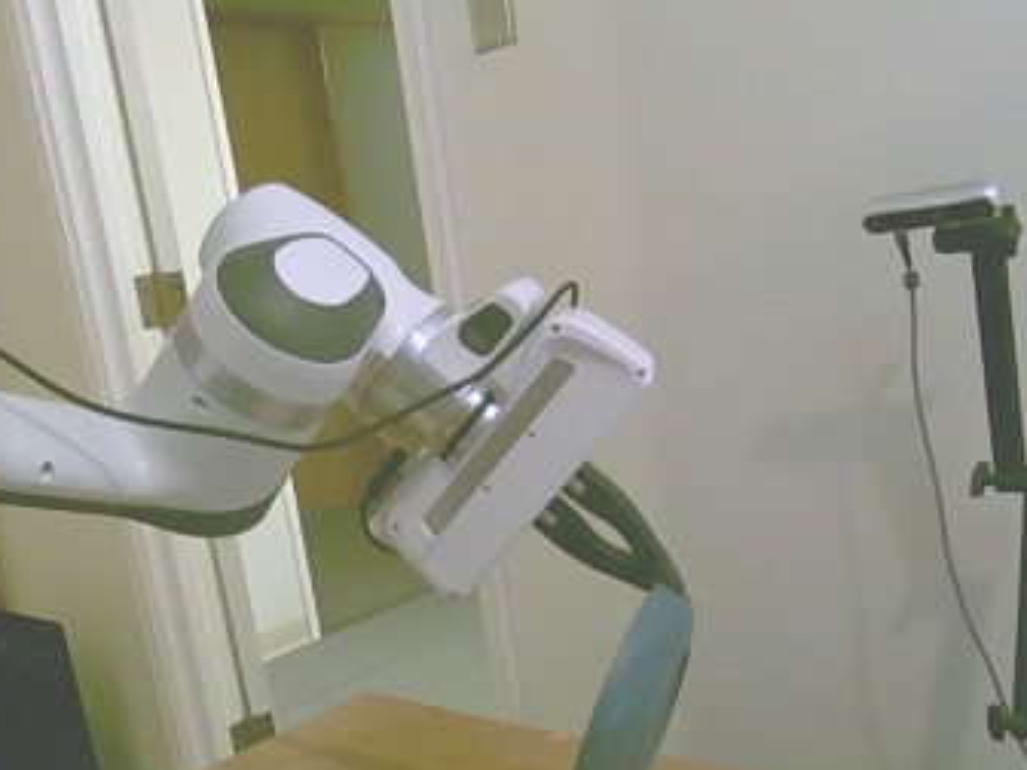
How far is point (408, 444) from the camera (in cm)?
72.3
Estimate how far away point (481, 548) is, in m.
0.75
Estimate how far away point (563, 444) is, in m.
0.72
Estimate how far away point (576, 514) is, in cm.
74.6
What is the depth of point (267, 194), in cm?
69.8
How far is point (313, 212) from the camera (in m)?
0.71
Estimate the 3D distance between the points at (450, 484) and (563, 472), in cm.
7.2
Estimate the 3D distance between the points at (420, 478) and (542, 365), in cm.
10.6
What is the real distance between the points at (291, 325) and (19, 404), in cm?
14.6
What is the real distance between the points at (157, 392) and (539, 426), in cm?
21.8
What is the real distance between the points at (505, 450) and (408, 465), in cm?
7.0
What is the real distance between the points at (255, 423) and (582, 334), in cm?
19.2
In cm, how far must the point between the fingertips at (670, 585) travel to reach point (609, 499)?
7.0
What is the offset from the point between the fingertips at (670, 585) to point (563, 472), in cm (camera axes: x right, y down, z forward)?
-6.8, -6.9, -2.9
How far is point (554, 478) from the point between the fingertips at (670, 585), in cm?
10.2
